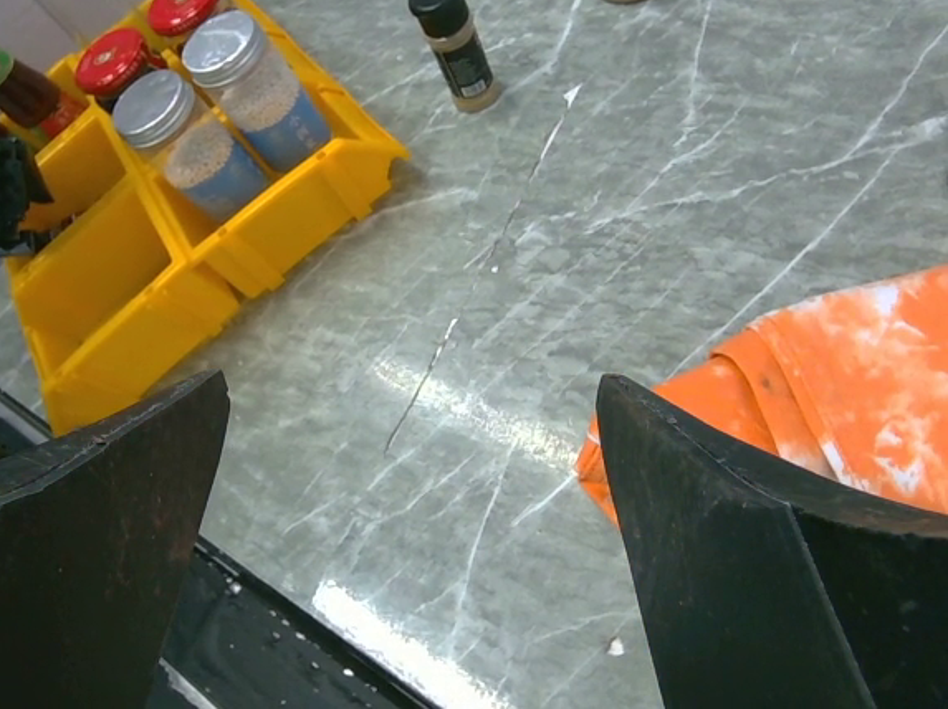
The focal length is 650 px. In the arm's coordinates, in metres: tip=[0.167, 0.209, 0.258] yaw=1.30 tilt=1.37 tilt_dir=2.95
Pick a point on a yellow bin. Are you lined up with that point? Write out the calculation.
Yellow bin: at (177, 295)
Where the gripper would land, going straight down: (588, 542)
Error right in the picture ≈ -0.257 m
Error up in the picture ≈ 0.166 m
Picture right, in the arm's axes = (cos(yaw), sin(yaw)) = (cos(1.30), sin(1.30)) = (0.267, 0.964)
Picture up, in the arm's axes = (-sin(yaw), cos(yaw)) = (-0.964, 0.267)
Move = error right × picture right + error up × picture up = -0.257 × (0.267, 0.964) + 0.166 × (-0.964, 0.267) = (-0.229, -0.203) m
New position = tip + move = (0.167, 0.209) + (-0.229, -0.203) = (-0.062, 0.006) m
Distance to move = √((-0.229)² + (-0.203)²) = 0.306 m
Lined up (within 0.02 m)? 0.306 ≥ 0.02, so no
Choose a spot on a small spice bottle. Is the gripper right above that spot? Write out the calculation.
Small spice bottle: at (439, 5)
Where the gripper would land, going straight down: (588, 542)
Error right in the picture ≈ -0.050 m
Error up in the picture ≈ 0.342 m
Picture right, in the arm's axes = (cos(yaw), sin(yaw)) = (cos(1.30), sin(1.30)) = (0.267, 0.964)
Picture up, in the arm's axes = (-sin(yaw), cos(yaw)) = (-0.964, 0.267)
Move = error right × picture right + error up × picture up = -0.050 × (0.267, 0.964) + 0.342 × (-0.964, 0.267) = (-0.343, 0.043) m
New position = tip + move = (0.167, 0.209) + (-0.343, 0.043) = (-0.176, 0.252) m
Distance to move = √((-0.343)² + 0.043²) = 0.346 m
Lined up (within 0.02 m)? 0.346 ≥ 0.02, so no
